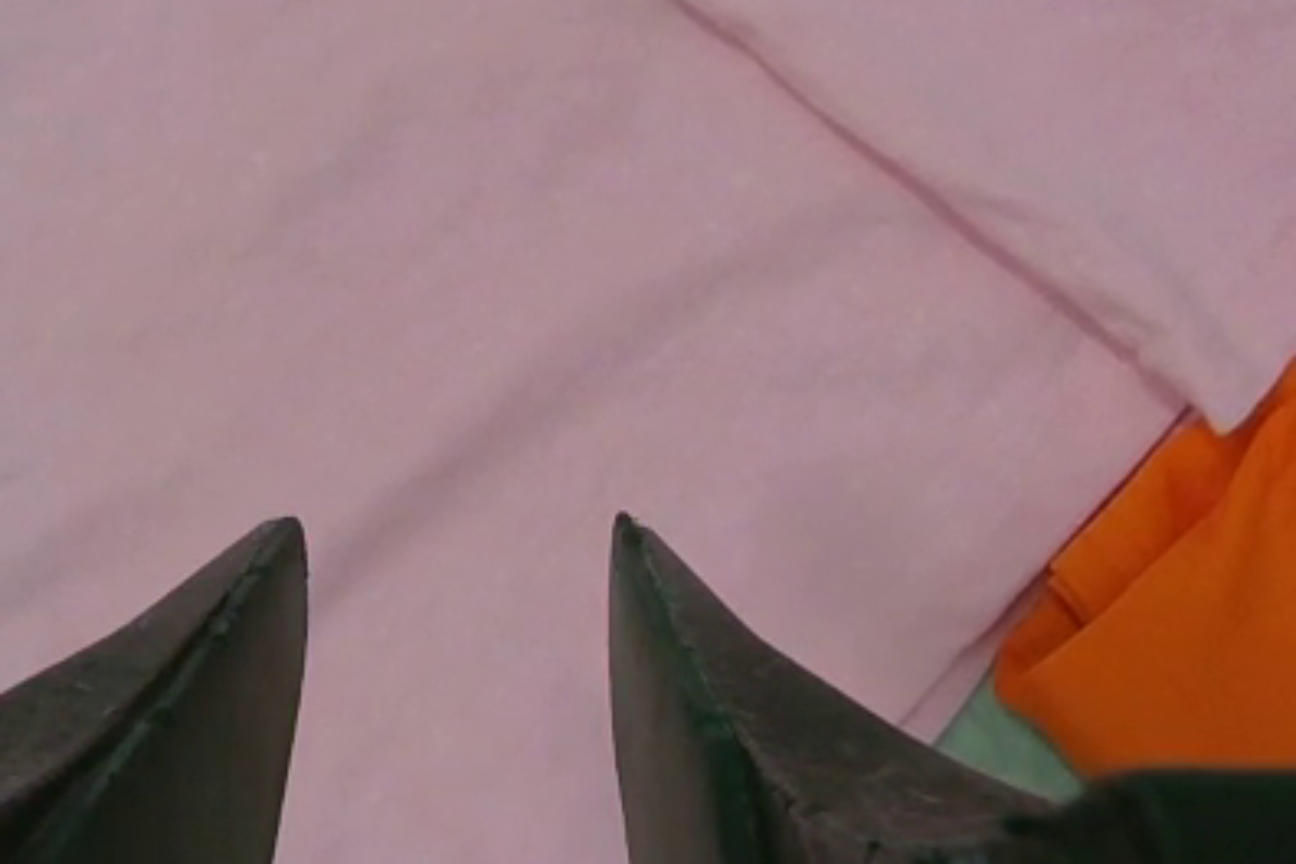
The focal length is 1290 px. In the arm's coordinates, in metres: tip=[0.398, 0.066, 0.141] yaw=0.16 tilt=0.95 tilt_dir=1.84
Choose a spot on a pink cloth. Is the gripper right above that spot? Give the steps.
Pink cloth: pixel (37, 126)
Going straight down, the gripper lands at: (566, 521)
Error right in the image ≈ -0.122 m
Error up in the image ≈ 0.090 m
Image right, in the arm's axes = (cos(yaw), sin(yaw)) = (cos(0.16), sin(0.16)) = (0.987, 0.159)
Image up, in the arm's axes = (-sin(yaw), cos(yaw)) = (-0.159, 0.987)
Move = error right × image right + error up × image up = -0.122 × (0.987, 0.159) + 0.090 × (-0.159, 0.987) = (-0.135, 0.069) m
Target = tip + move = (0.398, 0.066) + (-0.135, 0.069) = (0.263, 0.135) m
Length of the move = √((-0.135)² + 0.069²) = 0.152 m
Lined up (within 0.02 m)? 0.152 ≥ 0.02, so no
